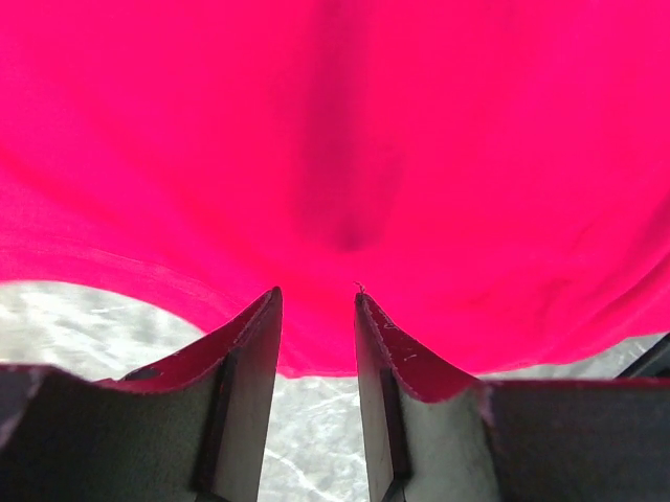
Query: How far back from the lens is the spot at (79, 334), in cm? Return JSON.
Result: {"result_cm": 20.4}
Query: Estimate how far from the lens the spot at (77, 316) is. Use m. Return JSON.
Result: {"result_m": 0.199}
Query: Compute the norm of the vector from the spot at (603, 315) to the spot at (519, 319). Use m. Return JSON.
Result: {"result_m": 0.041}
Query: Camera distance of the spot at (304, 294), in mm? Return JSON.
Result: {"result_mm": 190}
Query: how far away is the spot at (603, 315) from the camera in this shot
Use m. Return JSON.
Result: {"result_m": 0.199}
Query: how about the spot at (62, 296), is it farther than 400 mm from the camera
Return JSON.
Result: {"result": false}
